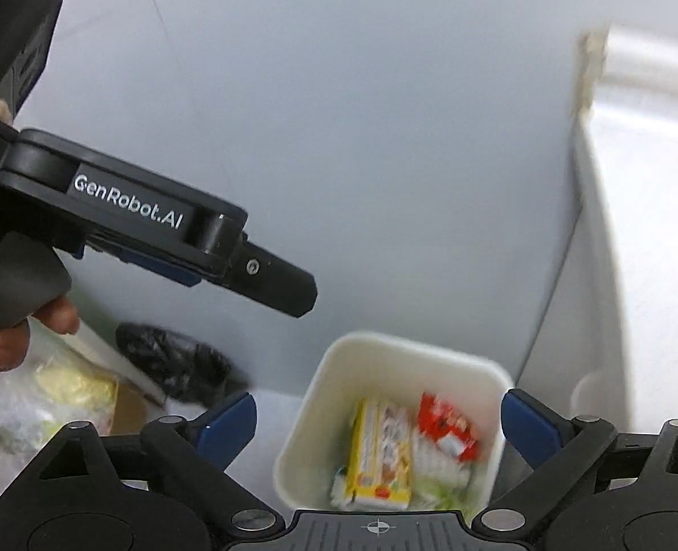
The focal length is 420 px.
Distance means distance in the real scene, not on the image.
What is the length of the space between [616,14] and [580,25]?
0.027 m

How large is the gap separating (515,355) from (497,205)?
0.272 meters

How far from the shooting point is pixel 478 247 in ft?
1.286

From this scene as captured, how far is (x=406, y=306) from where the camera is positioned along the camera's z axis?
50.4 cm

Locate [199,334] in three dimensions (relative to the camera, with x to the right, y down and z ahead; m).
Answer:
(-0.267, 0.108, 0.769)

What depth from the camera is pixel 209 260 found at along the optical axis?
0.117m

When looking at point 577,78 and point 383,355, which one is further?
point 383,355

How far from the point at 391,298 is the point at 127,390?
2.218ft

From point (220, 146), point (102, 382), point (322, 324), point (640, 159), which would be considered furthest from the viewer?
point (102, 382)

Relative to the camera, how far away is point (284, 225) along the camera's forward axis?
0.442m

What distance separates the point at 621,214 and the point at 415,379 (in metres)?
0.357

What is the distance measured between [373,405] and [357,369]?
2.44 inches

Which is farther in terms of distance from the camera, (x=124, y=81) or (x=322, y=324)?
(x=322, y=324)

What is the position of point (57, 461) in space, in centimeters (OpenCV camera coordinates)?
(-5.9, 3.7, 6.7)

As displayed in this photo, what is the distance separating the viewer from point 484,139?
0.298 m

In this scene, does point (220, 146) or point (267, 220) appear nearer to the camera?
point (220, 146)

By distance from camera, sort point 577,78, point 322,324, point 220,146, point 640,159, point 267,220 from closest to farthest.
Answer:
1. point 640,159
2. point 577,78
3. point 220,146
4. point 267,220
5. point 322,324

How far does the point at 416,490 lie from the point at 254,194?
375mm

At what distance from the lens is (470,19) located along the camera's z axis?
8.95 inches

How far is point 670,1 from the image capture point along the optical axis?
160 millimetres

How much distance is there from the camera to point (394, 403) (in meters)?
0.509

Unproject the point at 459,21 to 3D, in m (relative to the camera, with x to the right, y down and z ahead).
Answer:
(0.074, -0.166, 0.231)

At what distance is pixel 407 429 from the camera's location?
0.479 m
